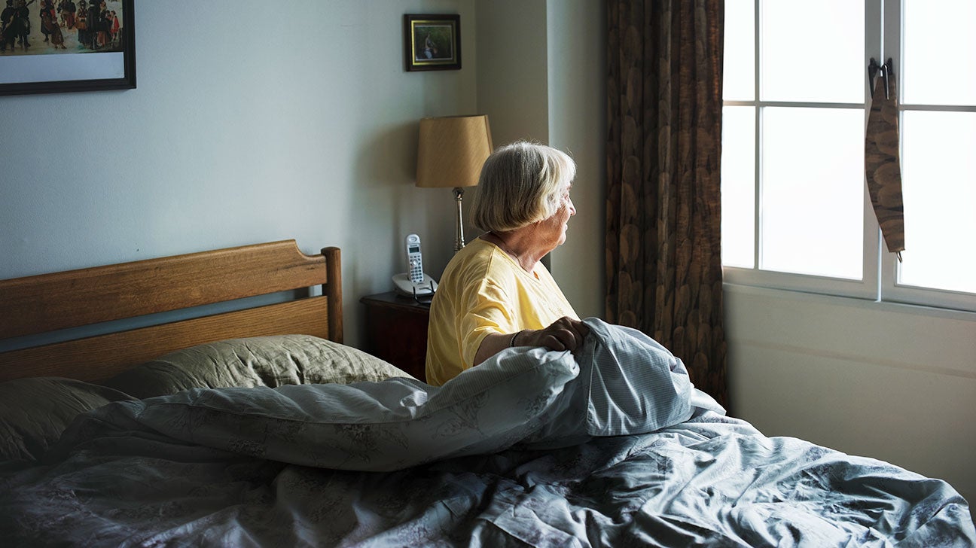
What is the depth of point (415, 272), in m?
3.494
